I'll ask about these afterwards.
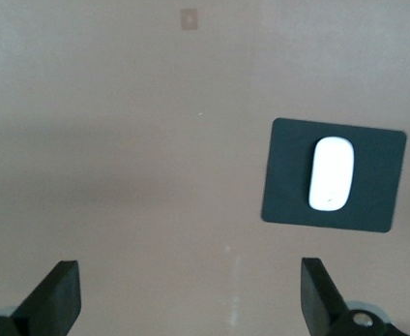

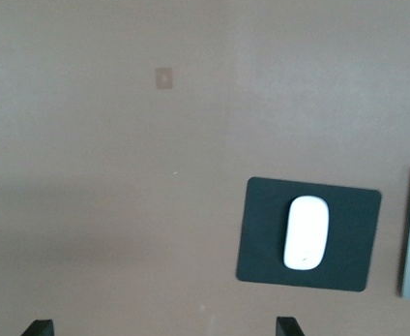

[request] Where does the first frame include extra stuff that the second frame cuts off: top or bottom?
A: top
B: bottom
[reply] B
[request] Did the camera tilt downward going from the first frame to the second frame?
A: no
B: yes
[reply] A
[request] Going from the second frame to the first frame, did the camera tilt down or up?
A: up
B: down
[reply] B
